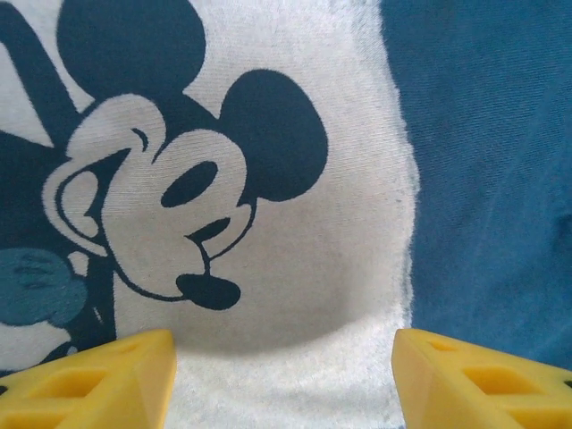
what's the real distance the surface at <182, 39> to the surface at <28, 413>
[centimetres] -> About 7.2 centimetres.
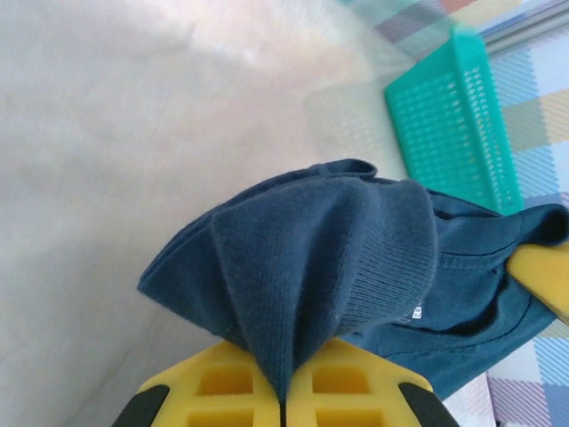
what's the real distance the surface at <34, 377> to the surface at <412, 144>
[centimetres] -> About 43.6 centimetres.
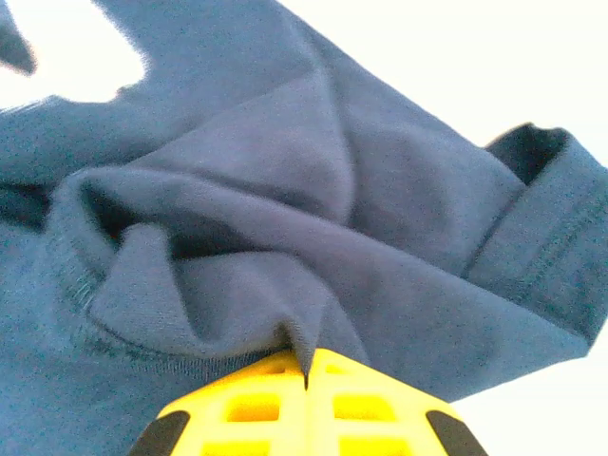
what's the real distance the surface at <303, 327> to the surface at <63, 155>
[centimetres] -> About 8.2 centimetres.
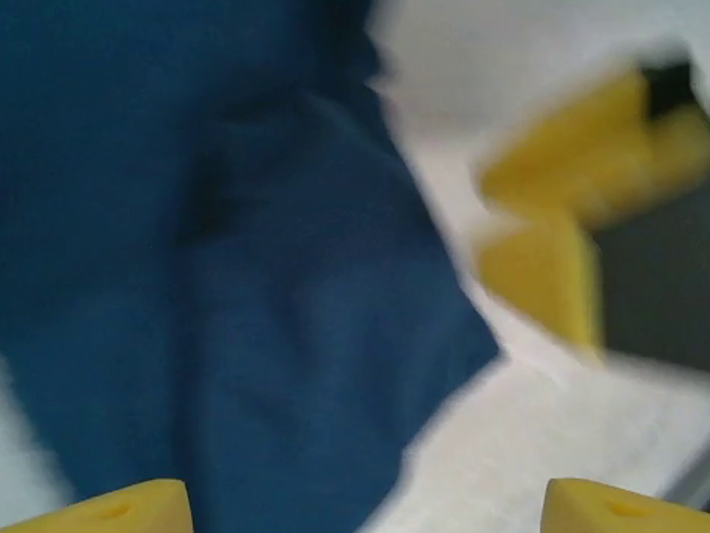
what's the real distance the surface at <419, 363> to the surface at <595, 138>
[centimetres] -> About 11.2 centimetres.
